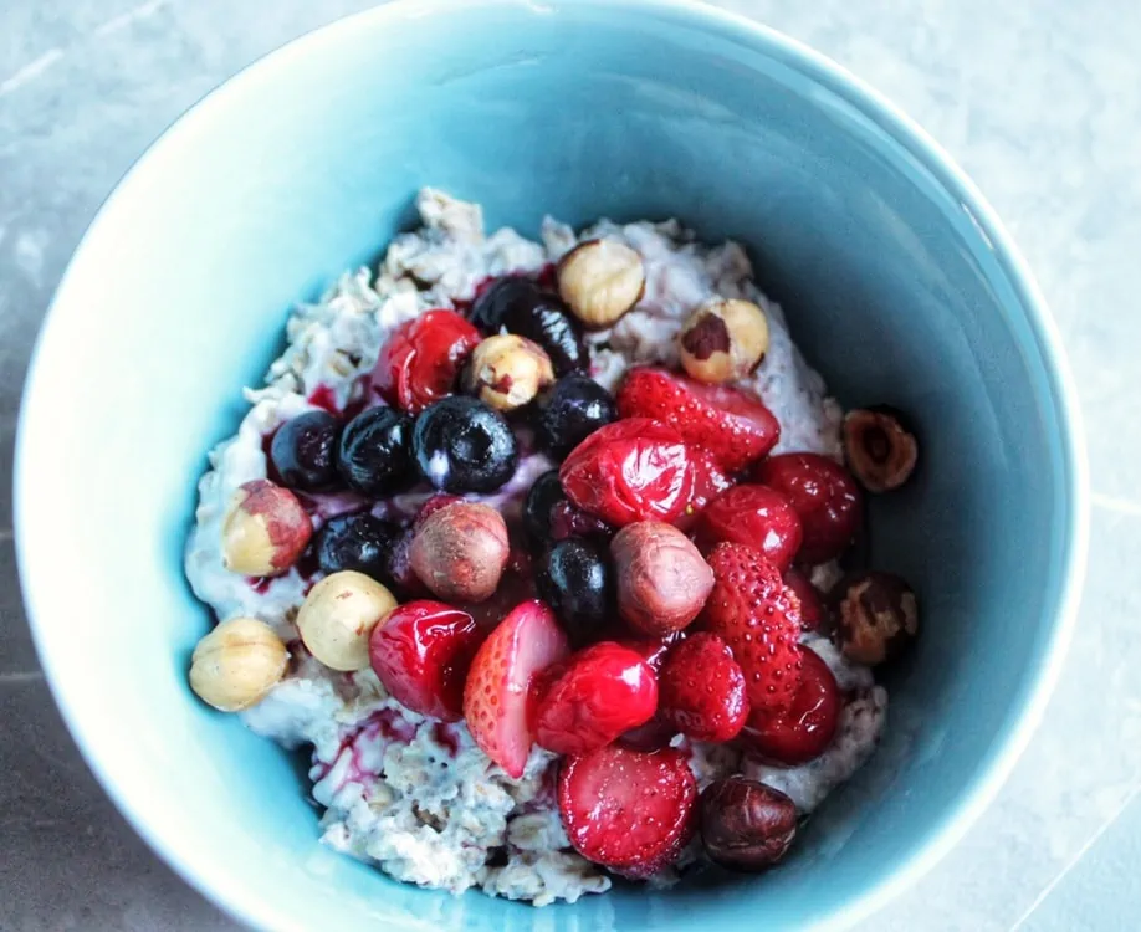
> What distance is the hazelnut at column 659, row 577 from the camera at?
23.3 cm
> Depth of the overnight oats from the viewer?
24.1 cm
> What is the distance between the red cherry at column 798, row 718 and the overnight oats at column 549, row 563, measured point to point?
4.1 cm
